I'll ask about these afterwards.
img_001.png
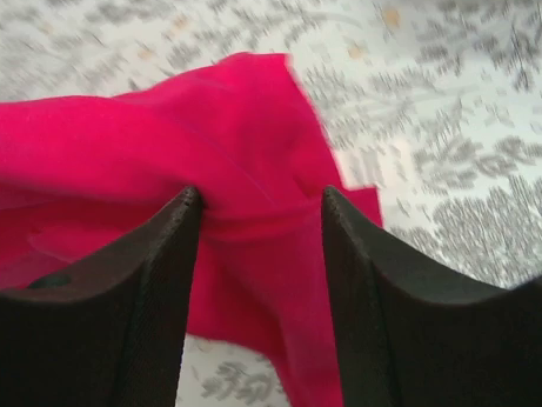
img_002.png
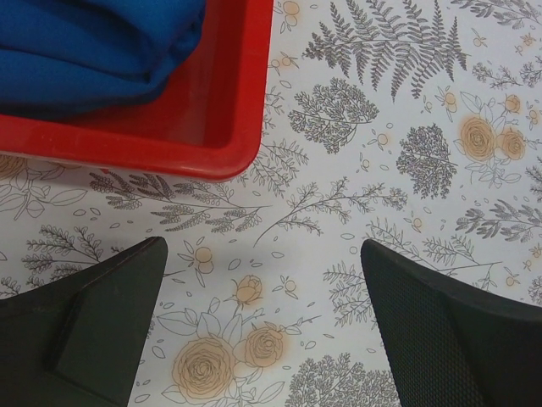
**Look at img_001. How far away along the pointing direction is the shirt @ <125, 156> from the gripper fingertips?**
Roughly 1.1 cm.

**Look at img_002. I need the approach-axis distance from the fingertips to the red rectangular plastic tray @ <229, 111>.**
5.1 cm ahead.

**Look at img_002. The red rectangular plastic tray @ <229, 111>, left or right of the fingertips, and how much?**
1.5 cm to the left to line up with the red rectangular plastic tray @ <229, 111>.

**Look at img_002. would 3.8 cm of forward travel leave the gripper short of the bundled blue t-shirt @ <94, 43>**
Yes.

